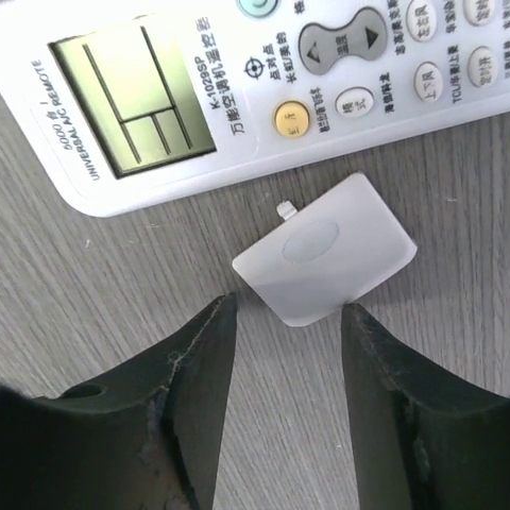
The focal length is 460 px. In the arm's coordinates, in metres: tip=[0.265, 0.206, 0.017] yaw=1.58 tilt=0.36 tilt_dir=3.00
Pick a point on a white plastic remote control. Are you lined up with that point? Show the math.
White plastic remote control: at (179, 98)
Where the gripper would land: (286, 307)
Error right in the image: about -0.023 m
Error up in the image: about 0.069 m
Image right, in the arm's axes = (cos(yaw), sin(yaw)) = (cos(1.58), sin(1.58)) = (-0.009, 1.000)
Image up, in the arm's axes = (-sin(yaw), cos(yaw)) = (-1.000, -0.009)
Move = error right * image right + error up * image up = -0.023 * (-0.009, 1.000) + 0.069 * (-1.000, -0.009) = (-0.069, -0.024) m
New position = tip + move = (0.265, 0.206) + (-0.069, -0.024) = (0.196, 0.182) m
Length of the move = sqrt((-0.069)^2 + (-0.024)^2) = 0.073 m
Lined up (within 0.02 m)? 0.073 >= 0.02, so no
